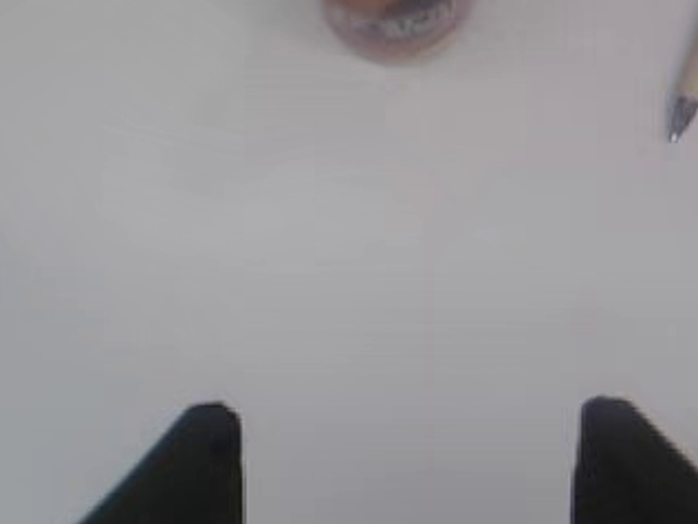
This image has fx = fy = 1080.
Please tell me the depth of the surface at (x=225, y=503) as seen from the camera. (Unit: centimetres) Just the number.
11.2
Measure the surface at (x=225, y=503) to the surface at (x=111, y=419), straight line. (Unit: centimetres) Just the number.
30.4
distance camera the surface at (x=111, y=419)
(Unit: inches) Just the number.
16.0
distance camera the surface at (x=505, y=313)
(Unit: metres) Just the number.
0.393
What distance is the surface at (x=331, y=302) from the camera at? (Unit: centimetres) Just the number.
39.9
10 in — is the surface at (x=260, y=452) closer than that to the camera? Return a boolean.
False
